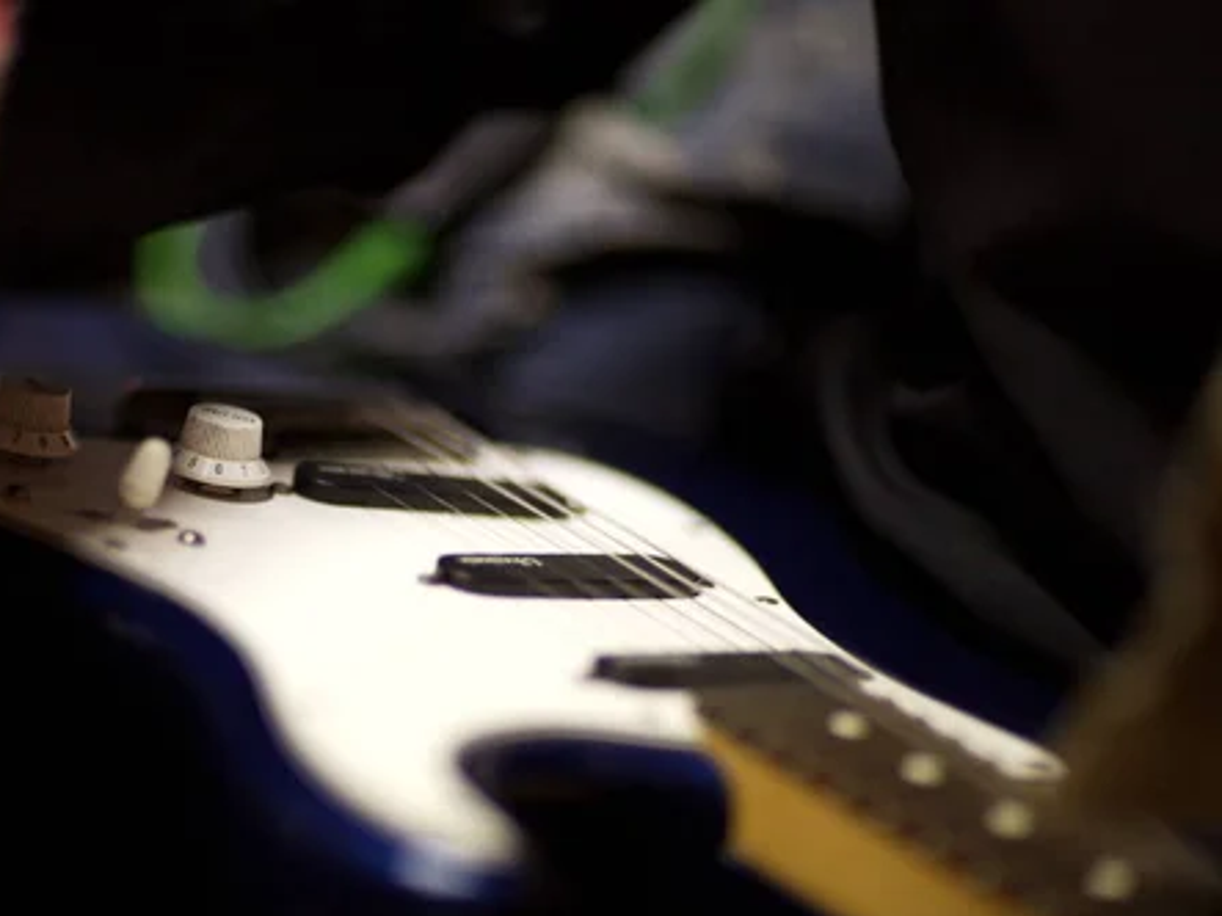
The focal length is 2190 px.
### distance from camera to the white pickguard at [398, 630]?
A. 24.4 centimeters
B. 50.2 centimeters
B. 50.2 centimeters

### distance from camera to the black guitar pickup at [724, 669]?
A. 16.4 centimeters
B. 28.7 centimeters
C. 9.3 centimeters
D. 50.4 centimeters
D. 50.4 centimeters

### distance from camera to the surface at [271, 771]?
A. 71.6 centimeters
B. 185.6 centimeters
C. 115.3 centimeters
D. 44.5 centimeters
D. 44.5 centimeters

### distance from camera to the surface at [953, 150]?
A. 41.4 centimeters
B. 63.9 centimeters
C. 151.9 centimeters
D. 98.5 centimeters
B. 63.9 centimeters

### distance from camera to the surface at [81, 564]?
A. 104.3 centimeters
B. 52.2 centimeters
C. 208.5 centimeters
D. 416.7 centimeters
B. 52.2 centimeters

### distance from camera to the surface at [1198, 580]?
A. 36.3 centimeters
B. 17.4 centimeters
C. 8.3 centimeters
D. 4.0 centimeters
A. 36.3 centimeters

